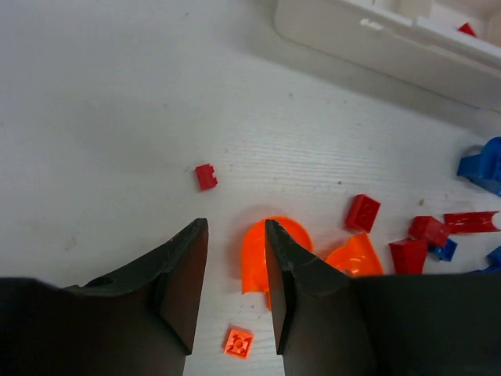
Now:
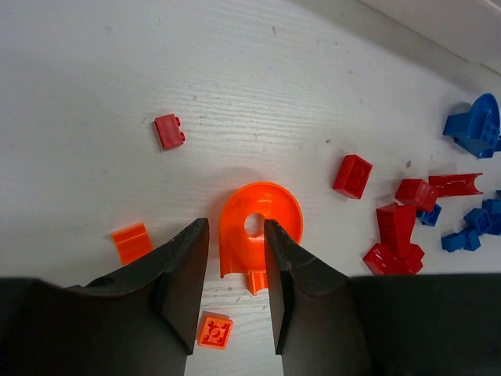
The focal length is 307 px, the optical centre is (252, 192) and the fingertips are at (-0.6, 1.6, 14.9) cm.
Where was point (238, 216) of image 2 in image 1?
[257, 244]
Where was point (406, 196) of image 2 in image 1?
[417, 231]
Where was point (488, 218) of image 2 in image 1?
out of view
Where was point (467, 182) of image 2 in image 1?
[484, 219]
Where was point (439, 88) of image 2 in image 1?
[450, 133]
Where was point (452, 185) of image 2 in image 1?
[467, 222]
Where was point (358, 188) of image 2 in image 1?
[367, 223]
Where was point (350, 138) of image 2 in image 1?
[361, 180]
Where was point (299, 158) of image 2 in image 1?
[313, 197]
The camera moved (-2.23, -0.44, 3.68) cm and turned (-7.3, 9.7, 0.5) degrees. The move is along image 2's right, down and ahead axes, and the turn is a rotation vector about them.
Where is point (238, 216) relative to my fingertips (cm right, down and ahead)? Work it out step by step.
Match in image 1: (257, 244)
Lens distortion: small
Without the rotation = (257, 244) rotated by (7.3, -9.7, -0.5) degrees = (205, 205)
Parallax in x = 205 - 238 = -33 px
Pixels from centre = 205 - 252 = -47 px
Depth = (focal length * move right - pixels from centre * move ahead) / parallax = (307 * (-2.23) - (-47) * 3.68) / (-33) = (-684.61 - (-172.96)) / (-33) = -511.65 / (-33) = 15.5 cm
Right of the camera = (x - centre x) * depth / focal length = (238 - 252) * 15.5 / 307 = -0.7 cm
Down from the camera = (y - centre y) * depth / focal length = (216 - 192) * 15.5 / 307 = 1.2 cm
From the fingertips = (right, down, depth) - fingertips = (-0.7, 1.2, 15.5) - (-0.6, 1.6, 14.9) = (-0.1, -0.4, 0.6) cm
Between the fingers? maybe
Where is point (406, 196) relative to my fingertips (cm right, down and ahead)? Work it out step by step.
Match in image 1: (417, 231)
Lens distortion: small
Without the rotation = (417, 231) rotated by (7.3, -9.7, -0.5) degrees = (354, 189)
Parallax in x = 354 - 406 = -52 px
Pixels from centre = 354 - 252 = 102 px
Depth = (focal length * move right - pixels from centre * move ahead) / parallax = (307 * (-2.23) - 102 * 3.68) / (-52) = (-684.61 - 375.36) / (-52) = -1059.97 / (-52) = 20.4 cm
Right of the camera = (x - centre x) * depth / focal length = (406 - 252) * 20.4 / 307 = 10.2 cm
Down from the camera = (y - centre y) * depth / focal length = (196 - 192) * 20.4 / 307 = 0.3 cm
From the fingertips = (right, down, depth) - fingertips = (10.2, 0.3, 20.4) - (-0.6, 1.6, 14.9) = (10.8, -1.3, 5.5) cm
Between the fingers? no
